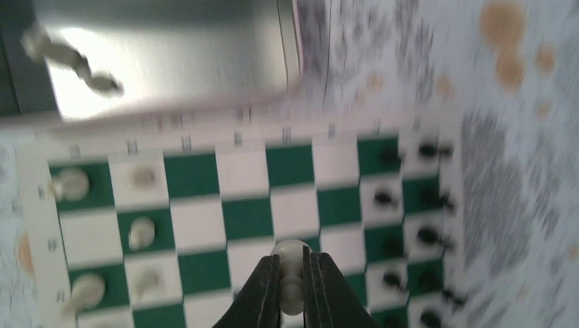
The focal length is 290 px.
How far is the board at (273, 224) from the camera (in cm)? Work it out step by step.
Actual size ≈ 33.8 cm
Opposite edges: (28, 229), (461, 221)
Apparent size = √((461 - 28)² + (229 - 221)²) = 433 px
Depth = focal length · actual size / apparent size = 290 · 33.8 / 433 = 22.6 cm
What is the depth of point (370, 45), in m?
0.23
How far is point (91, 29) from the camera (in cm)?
19.5
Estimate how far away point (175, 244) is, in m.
0.22
